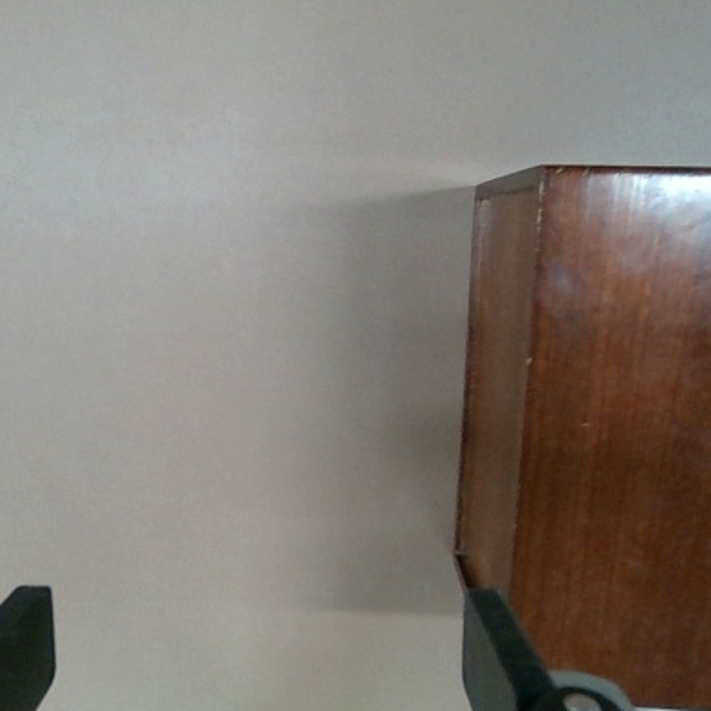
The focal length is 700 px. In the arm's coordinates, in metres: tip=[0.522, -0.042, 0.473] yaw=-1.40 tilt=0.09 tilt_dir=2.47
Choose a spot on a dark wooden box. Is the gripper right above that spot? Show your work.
Dark wooden box: pixel (666, 453)
Where the gripper would land: (327, 351)
Offset right in the picture ≈ 0.211 m
Offset up in the picture ≈ -0.035 m
Picture right, in the arm's axes = (cos(yaw), sin(yaw)) = (cos(-1.40), sin(-1.40)) = (0.170, -0.985)
Picture up, in the arm's axes = (-sin(yaw), cos(yaw)) = (0.985, 0.170)
Move = offset right · picture right + offset up · picture up = 0.211 · (0.170, -0.985) + (-0.035) · (0.985, 0.170) = (0.001, -0.214) m
Target = tip + move = (0.522, -0.042) + (0.001, -0.214) = (0.523, -0.256) m
Length of the move = √(0.001² + (-0.214)²) = 0.214 m
Lined up (within 0.02 m)? 0.214 ≥ 0.02, so no
